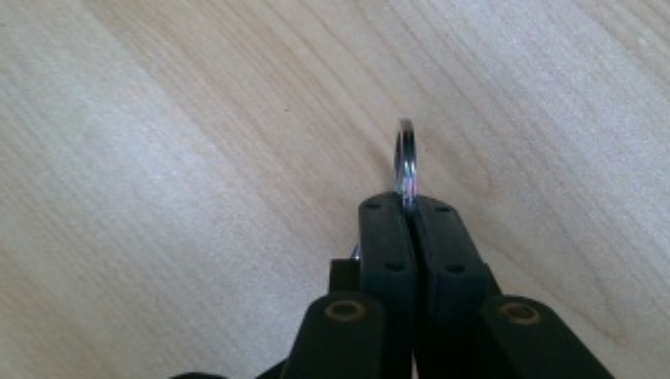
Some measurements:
Query: Camera distance of the point at (58, 43)? Answer in a sentence.
Result: In this image, the depth of the point at (58, 43) is roughly 134 millimetres.
Query: Q: distance between the point at (593, 30) and the point at (288, 43)? Answer in a sentence.
Result: A straight line from the point at (593, 30) to the point at (288, 43) would be 76 millimetres long.
Query: Along the viewing direction, how far away is the point at (524, 125)? Answer in a sentence.
Result: The estimated depth of the point at (524, 125) from the camera is 119 millimetres.
Query: depth of the point at (631, 132)
Answer in a sentence.
Result: The estimated depth of the point at (631, 132) from the camera is 115 millimetres.
Query: What is the distance between the camera and the point at (288, 43)? Answer in a sentence.
Result: From where the picture was taken, the point at (288, 43) is about 127 millimetres away.
Query: Estimate the true distance between the point at (557, 67) and the point at (524, 125). Answer in a sentence.
Result: In the real scene, the point at (557, 67) and the point at (524, 125) are separated by 16 millimetres, point to point.
Query: Let me know the depth of the point at (622, 344). Answer in a sentence.
Result: The point at (622, 344) is at a depth of 113 millimetres.
Query: Give an estimate of the distance between the point at (631, 132) and the point at (622, 344). Answer in a sentence.
Result: The straight-line distance between the point at (631, 132) and the point at (622, 344) is 52 millimetres.
